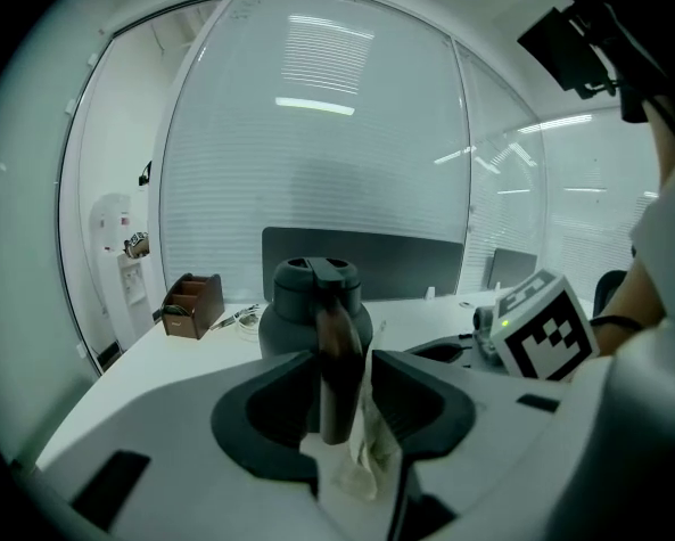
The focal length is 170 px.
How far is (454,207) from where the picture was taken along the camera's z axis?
25.10 inches

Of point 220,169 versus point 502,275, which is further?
point 502,275

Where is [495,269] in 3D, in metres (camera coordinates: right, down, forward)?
(0.891, -0.002, 0.752)

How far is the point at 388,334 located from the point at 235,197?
0.62m

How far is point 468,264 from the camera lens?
0.72 meters

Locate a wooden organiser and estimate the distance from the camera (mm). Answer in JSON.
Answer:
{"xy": [191, 305], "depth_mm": 342}

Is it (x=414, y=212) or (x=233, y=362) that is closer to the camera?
(x=233, y=362)

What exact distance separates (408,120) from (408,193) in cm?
30.6

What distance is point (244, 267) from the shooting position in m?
0.54

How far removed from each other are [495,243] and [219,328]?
50.43 inches

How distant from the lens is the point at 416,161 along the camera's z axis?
21.92 inches

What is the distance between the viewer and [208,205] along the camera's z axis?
459 mm

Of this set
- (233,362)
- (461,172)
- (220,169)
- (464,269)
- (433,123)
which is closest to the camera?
(233,362)

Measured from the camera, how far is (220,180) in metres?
0.45

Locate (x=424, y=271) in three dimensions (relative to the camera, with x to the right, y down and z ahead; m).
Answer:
(0.353, 0.006, 0.651)

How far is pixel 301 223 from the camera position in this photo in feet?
1.79

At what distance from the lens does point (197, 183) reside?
1.407ft

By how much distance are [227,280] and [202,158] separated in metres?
0.41
